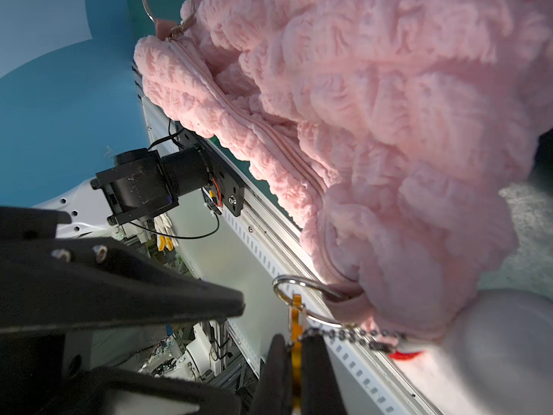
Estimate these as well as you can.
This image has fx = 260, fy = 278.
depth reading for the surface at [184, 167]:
16 inches
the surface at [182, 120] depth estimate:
9 inches
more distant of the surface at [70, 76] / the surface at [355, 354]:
the surface at [70, 76]
